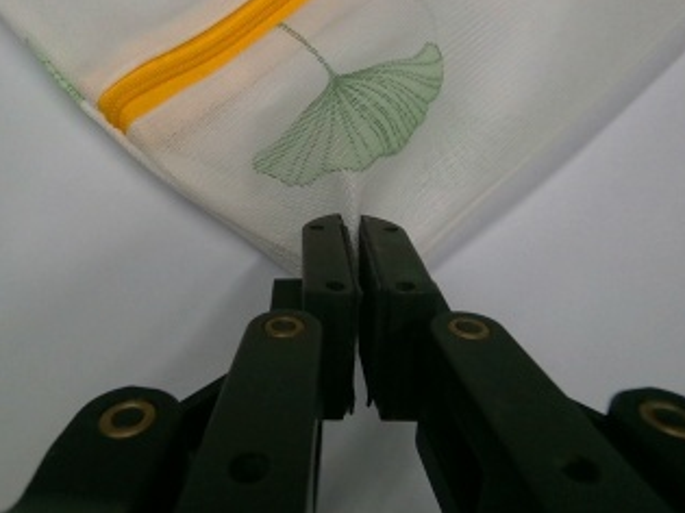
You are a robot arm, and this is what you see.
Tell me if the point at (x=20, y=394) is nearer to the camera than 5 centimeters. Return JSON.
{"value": false}
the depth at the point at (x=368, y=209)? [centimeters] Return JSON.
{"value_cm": 11.1}
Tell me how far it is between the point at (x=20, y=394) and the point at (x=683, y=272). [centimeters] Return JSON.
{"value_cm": 16.5}
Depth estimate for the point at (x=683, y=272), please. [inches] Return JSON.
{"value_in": 5.1}
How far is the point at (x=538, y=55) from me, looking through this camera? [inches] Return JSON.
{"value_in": 5.2}
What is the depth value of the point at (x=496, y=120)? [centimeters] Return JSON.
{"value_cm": 12.4}
